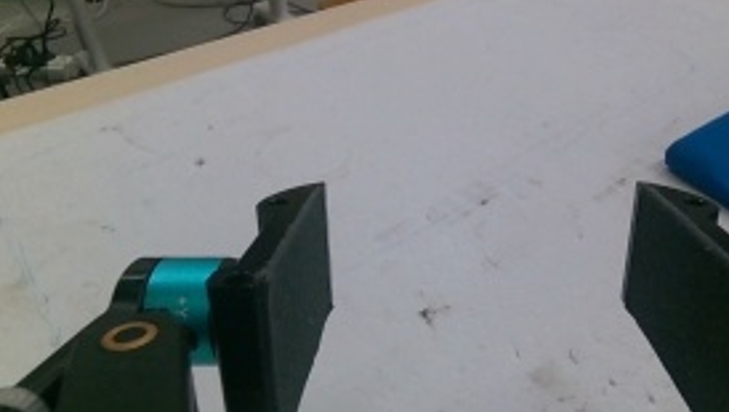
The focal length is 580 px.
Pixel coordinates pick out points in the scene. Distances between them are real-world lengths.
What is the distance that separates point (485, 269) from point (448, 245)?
2.2 centimetres

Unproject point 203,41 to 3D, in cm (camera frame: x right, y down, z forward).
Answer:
(-51.3, -53.4, 195.1)

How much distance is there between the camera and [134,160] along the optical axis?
1.054 ft

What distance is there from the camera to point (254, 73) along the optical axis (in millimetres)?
393

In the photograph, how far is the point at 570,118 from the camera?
0.336 meters

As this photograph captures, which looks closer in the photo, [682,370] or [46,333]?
[682,370]

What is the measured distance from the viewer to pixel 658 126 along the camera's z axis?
326 millimetres

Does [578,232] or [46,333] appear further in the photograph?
[578,232]

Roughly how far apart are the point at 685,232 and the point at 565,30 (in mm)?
386

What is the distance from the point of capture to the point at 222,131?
340 mm

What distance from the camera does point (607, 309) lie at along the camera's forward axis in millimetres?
227

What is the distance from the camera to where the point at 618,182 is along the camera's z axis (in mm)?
289

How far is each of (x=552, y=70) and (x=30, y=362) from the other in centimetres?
33.1

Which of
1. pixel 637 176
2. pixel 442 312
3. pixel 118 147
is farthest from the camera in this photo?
pixel 118 147

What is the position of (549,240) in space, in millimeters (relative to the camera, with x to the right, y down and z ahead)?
(86, 16, 259)

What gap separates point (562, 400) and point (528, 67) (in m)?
0.252

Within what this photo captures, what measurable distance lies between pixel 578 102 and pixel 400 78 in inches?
4.53

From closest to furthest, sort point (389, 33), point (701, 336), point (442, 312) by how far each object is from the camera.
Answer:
point (701, 336) → point (442, 312) → point (389, 33)

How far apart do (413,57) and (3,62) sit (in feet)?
5.675

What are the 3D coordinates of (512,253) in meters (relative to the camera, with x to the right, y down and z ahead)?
(0.067, 0.022, 0.254)

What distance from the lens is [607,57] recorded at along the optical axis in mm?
395

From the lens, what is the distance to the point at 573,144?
0.315m

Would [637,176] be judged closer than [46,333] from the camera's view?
No
